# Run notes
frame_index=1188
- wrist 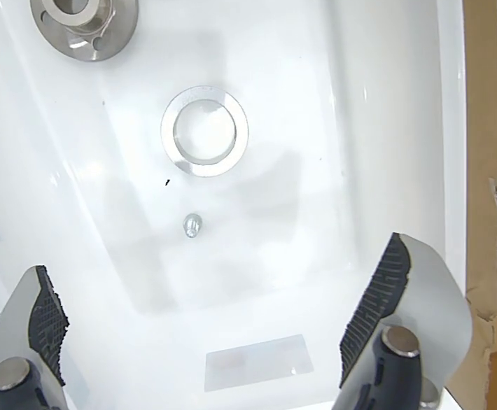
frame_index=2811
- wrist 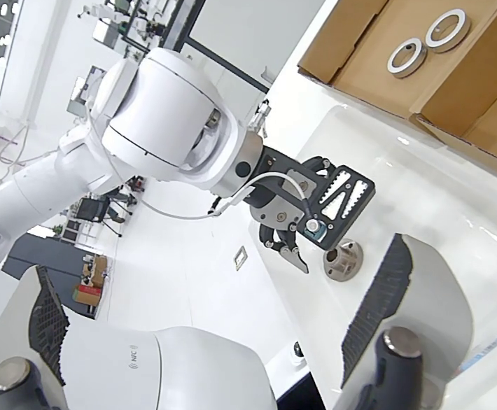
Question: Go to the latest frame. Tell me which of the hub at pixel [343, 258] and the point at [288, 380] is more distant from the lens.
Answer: The point at [288, 380]

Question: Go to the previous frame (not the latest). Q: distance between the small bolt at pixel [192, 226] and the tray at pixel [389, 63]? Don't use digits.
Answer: One hundred fifty-five millimetres

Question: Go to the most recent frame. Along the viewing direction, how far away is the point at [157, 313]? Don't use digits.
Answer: Two thousand nine hundred eighty-eight millimetres

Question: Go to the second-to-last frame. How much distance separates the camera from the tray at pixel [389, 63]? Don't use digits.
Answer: Two hundred seven millimetres

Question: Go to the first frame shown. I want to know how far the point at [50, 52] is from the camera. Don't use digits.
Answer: One hundred ninety millimetres

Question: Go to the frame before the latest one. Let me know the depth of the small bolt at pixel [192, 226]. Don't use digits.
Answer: Two hundred nineteen millimetres

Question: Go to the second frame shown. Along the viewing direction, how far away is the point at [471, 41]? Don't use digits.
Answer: Three hundred thirty-one millimetres

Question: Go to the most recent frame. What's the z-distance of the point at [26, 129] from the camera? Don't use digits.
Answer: Five thousand six hundred eighty-nine millimetres

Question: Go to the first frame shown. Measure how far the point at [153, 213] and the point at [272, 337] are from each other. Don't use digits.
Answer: One hundred thirty-five millimetres

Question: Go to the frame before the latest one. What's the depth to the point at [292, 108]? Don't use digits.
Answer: Two hundred nine millimetres

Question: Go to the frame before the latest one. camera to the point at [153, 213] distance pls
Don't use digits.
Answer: Two hundred twenty-two millimetres

